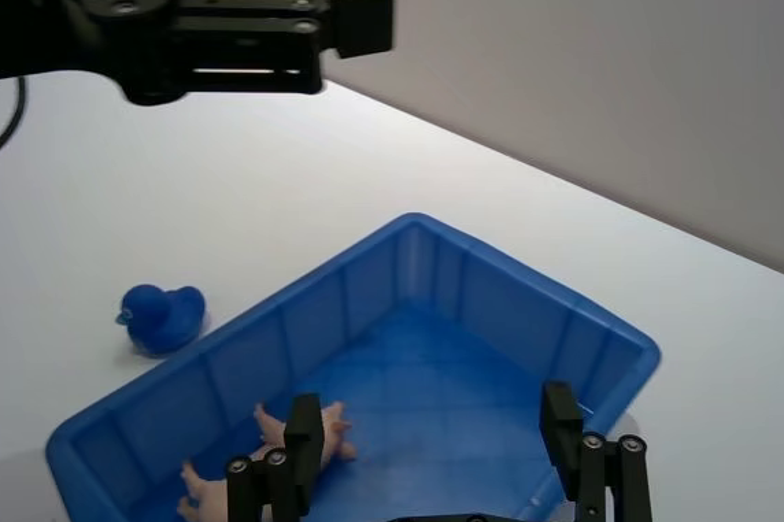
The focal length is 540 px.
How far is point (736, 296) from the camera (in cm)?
41.2
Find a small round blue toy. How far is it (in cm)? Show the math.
Position in the image: (161, 319)
Edges: (158, 355), (162, 291)
Apparent size = sqrt((162 - 158)^2 + (355 - 291)^2) = 64 px
Actual size ≈ 4.3 cm
Distance = focal length * actual size / apparent size = 540 * 4.3 / 64 = 36.3 cm
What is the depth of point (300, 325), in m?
0.313
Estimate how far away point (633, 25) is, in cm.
43.2
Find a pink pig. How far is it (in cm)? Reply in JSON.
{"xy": [209, 515], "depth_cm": 24.0}
